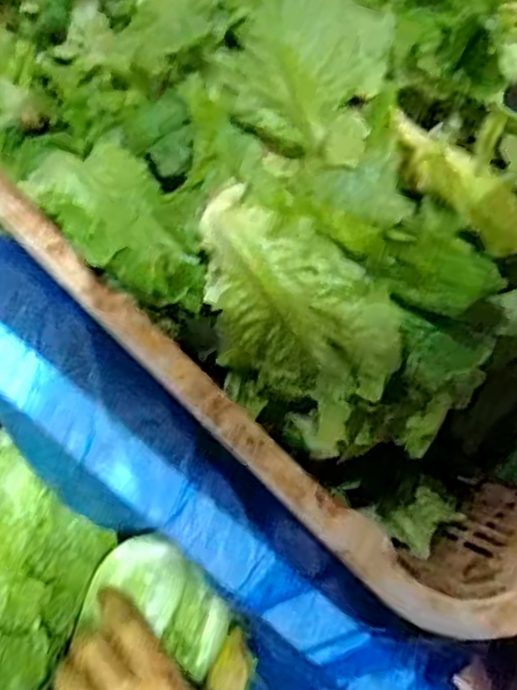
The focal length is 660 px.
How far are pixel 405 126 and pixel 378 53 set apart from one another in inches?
2.74

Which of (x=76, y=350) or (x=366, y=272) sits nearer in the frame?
(x=76, y=350)

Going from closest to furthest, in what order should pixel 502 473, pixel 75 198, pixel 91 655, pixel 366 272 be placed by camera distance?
pixel 91 655, pixel 366 272, pixel 75 198, pixel 502 473

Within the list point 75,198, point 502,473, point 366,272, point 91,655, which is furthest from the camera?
point 502,473

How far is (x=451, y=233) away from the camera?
47.6cm

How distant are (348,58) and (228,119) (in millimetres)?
92

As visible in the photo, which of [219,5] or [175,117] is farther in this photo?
[175,117]

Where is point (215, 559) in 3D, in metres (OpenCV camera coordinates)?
(-0.025, 0.115, 0.360)

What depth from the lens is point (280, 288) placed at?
456 millimetres

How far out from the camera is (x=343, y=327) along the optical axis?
0.46m

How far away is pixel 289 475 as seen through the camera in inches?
16.62

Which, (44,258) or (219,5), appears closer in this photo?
(44,258)

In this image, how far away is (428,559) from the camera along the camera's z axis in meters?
0.52

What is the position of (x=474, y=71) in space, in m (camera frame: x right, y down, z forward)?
(0.136, -0.179, 0.451)

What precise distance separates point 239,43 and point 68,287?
0.721 feet

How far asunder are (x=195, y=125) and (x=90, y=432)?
0.27 m

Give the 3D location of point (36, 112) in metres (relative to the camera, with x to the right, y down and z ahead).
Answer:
(-0.215, -0.224, 0.605)

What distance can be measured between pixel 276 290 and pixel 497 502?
0.25 meters

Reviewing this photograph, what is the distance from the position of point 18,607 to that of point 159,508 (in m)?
0.14

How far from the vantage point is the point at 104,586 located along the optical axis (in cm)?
42.6

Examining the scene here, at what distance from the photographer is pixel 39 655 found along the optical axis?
0.41 meters

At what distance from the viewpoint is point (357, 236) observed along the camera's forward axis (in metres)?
0.42

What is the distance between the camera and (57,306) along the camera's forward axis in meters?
0.41
